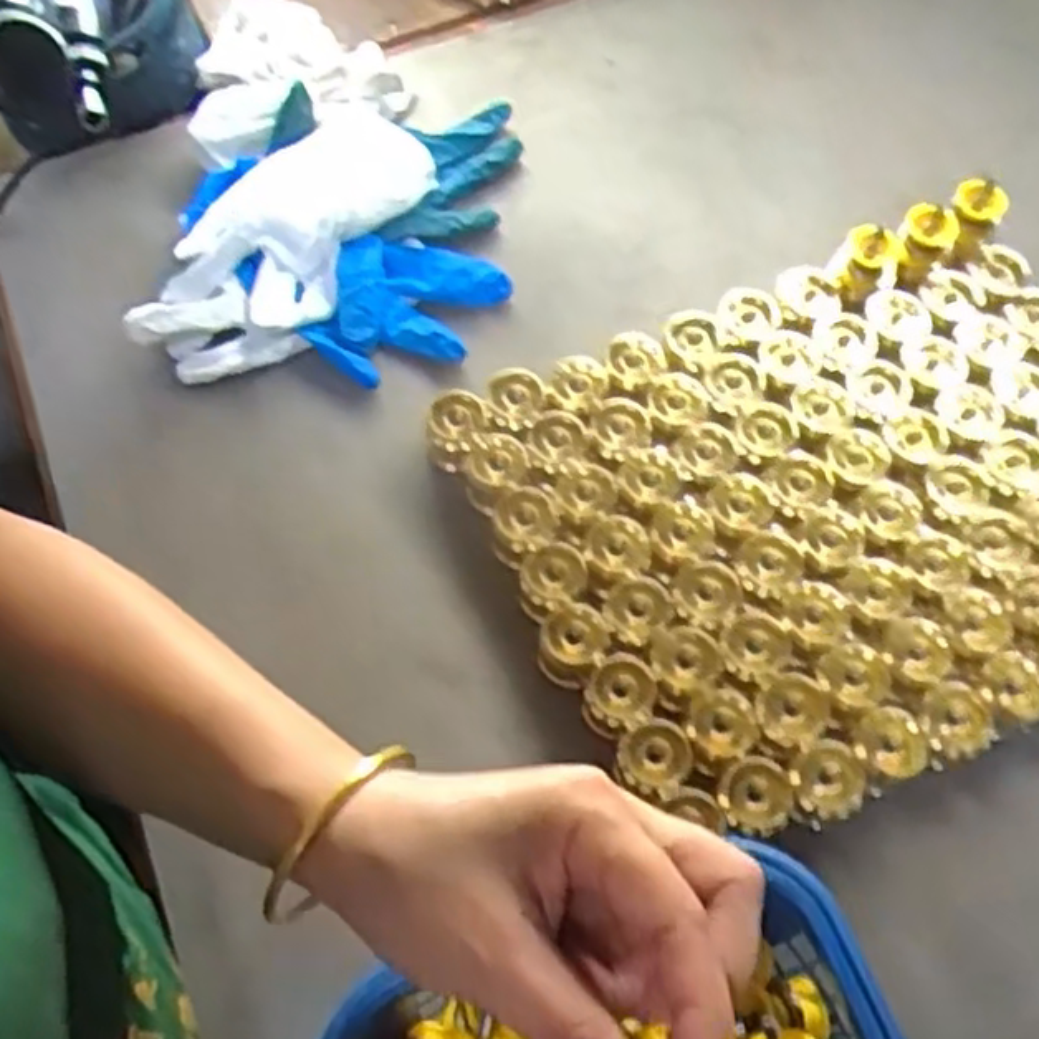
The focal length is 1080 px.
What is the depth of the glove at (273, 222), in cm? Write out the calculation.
Edge pixels: (385, 117), (178, 379)
Actual size ~ 18.4 cm
Apparent size = sqrt((385 - 178)**2 + (379 - 117)**2) = 334 px
Distance = focal length * actual size / apparent size = 1080 * 18.4 / 334 = 59.5 cm
